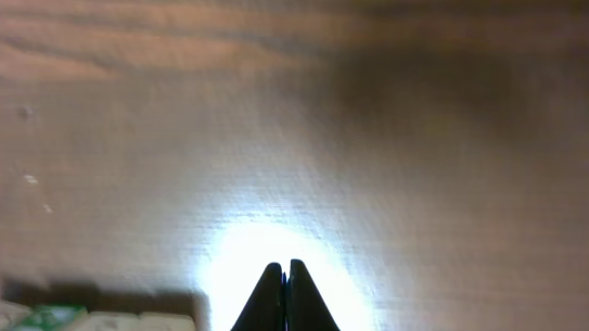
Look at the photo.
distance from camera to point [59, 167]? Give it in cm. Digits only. 17.7
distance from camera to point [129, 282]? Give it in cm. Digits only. 18.1
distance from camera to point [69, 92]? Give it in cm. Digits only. 17.1
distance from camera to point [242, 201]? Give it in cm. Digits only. 16.7
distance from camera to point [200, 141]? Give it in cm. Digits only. 16.6
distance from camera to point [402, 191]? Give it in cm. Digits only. 15.7
